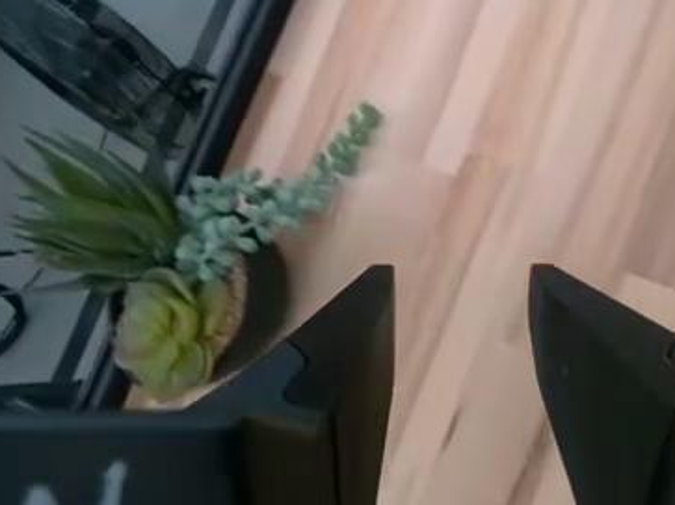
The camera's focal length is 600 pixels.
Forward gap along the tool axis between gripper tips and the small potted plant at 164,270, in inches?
The along-axis distance from the fingertips to the small potted plant at 164,270 works out to 6.1 inches.

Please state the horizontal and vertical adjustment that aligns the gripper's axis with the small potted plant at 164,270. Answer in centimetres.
To center the small potted plant at 164,270 on the tool axis, the gripper moves 12.5 centimetres left and 7.5 centimetres down.

